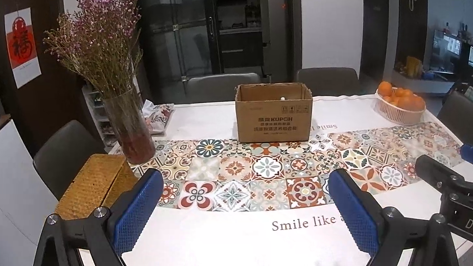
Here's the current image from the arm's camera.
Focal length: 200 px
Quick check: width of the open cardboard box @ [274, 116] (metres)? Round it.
The open cardboard box @ [274, 116]: about 0.23 metres.
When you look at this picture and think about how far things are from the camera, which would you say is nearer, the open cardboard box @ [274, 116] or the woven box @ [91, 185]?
The woven box is closest.
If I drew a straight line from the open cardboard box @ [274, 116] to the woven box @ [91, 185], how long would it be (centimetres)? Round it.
About 56 centimetres.
